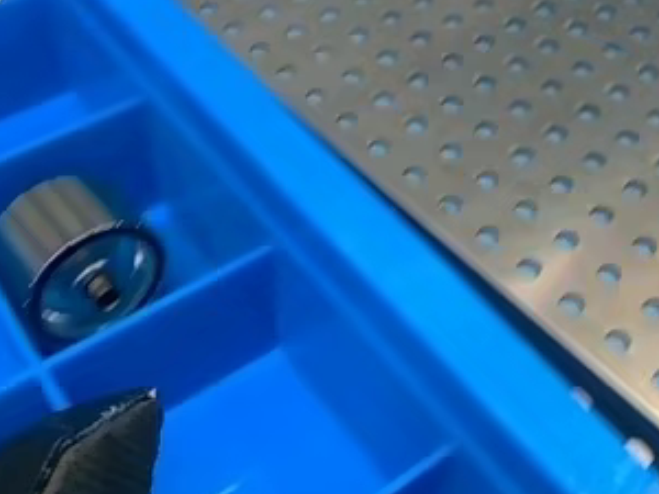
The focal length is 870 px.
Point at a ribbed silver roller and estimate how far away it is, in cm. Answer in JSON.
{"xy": [77, 260], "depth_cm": 18.5}
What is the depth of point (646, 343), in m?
0.265
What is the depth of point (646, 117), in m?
0.333
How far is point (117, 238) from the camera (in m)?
0.189
